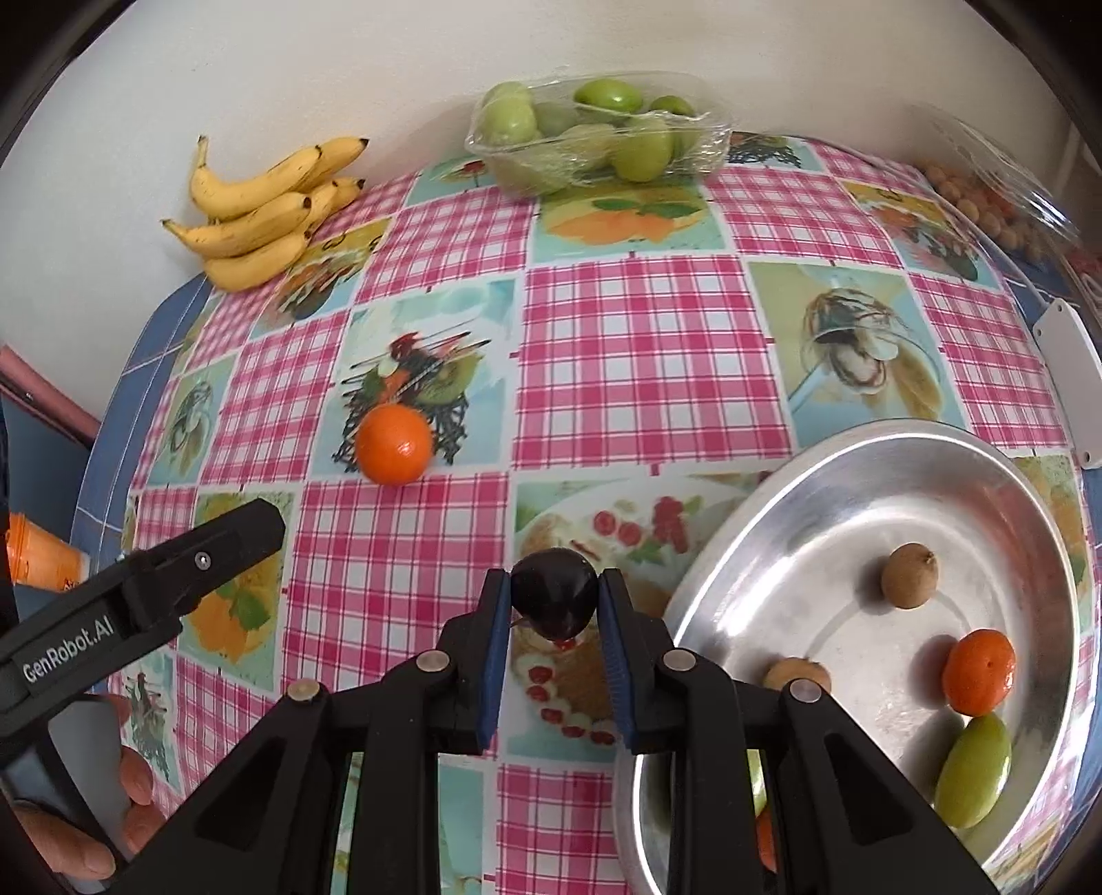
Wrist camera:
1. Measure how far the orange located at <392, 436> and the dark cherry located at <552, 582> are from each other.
It comes to 97 mm.
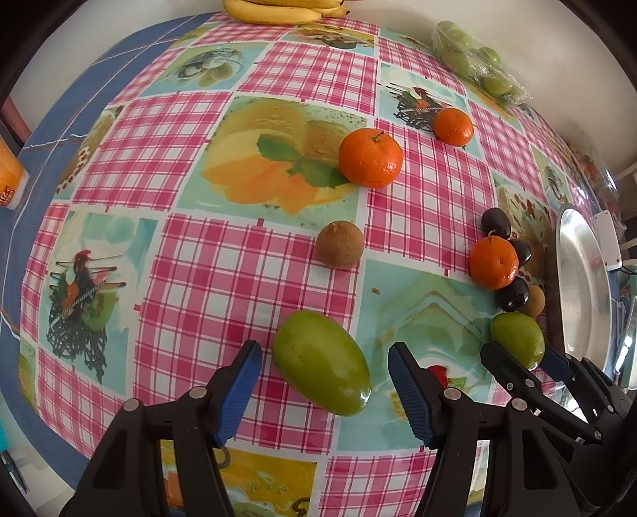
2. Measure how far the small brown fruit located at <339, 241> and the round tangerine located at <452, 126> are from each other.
It comes to 150 mm.
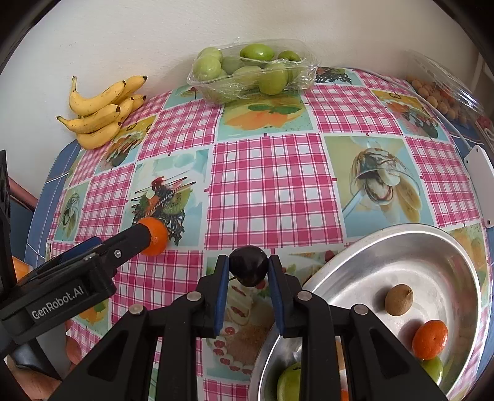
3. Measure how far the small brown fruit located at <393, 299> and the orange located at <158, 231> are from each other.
It comes to 205 mm.
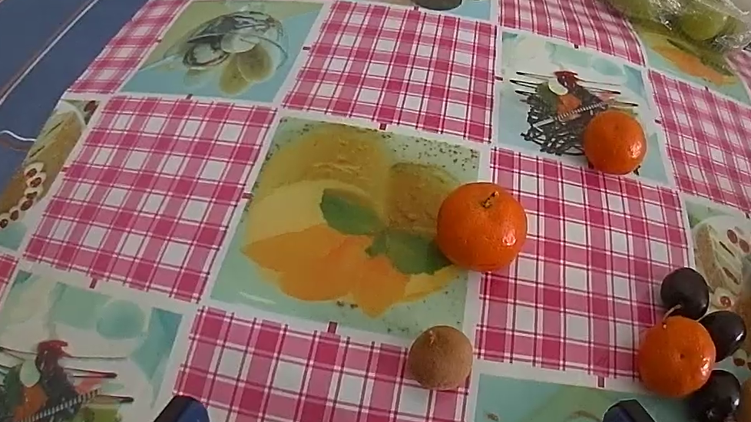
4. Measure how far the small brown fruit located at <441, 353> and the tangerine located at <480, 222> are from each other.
It comes to 56 mm.
